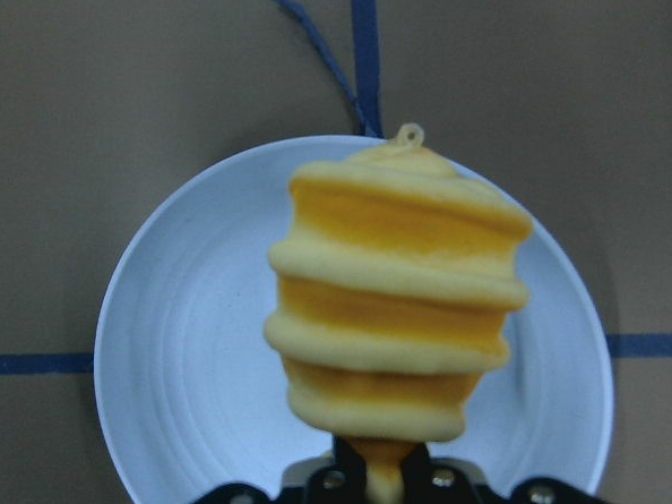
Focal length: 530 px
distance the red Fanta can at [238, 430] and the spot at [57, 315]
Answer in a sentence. I'd need a view that shows the red Fanta can, and this one doesn't.
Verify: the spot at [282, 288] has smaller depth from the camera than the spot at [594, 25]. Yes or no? yes
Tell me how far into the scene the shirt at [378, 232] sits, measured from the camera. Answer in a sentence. I can't see the shirt here.
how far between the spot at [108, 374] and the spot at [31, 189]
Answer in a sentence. I'd say 9.4 centimeters.
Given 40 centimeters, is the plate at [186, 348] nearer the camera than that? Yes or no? yes
